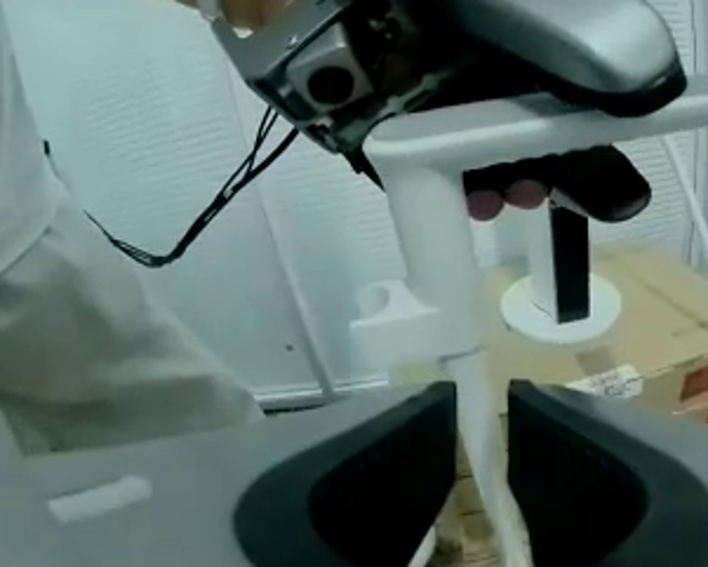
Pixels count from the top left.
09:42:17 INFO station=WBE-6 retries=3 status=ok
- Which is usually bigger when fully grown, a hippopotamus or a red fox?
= A hippopotamus
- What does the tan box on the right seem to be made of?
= Cardboard
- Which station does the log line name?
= WBE-6
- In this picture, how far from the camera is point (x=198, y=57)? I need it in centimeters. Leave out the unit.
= 78.9
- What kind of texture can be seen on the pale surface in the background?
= Fine horizontal lines or ridges
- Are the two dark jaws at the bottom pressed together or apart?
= Apart, with a gap between them
